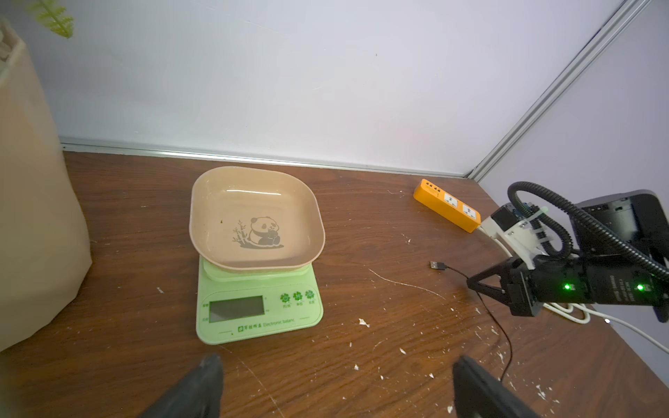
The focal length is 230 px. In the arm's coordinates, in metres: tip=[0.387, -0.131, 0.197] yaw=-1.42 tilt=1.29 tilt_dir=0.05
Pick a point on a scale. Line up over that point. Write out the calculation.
Scale: at (258, 314)
Spot straight below the gripper: below the image
Offset right in the image ≈ -0.030 m
Offset up in the image ≈ 0.086 m
Image right, in the arm's axes = (cos(yaw), sin(yaw)) = (cos(-1.42), sin(-1.42)) = (0.150, -0.989)
Image up, in the arm's axes = (-sin(yaw), cos(yaw)) = (0.989, 0.150)
Move = offset right · image right + offset up · image up = -0.030 · (0.150, -0.989) + 0.086 · (0.989, 0.150) = (0.081, 0.043) m
Goal = tip + move = (0.387, -0.131) + (0.081, 0.043) = (0.468, -0.088) m
Distance to move = √(0.081² + 0.043²) = 0.092 m
Lined up before moving (within 0.02 m)? 0.092 ≥ 0.02, so no
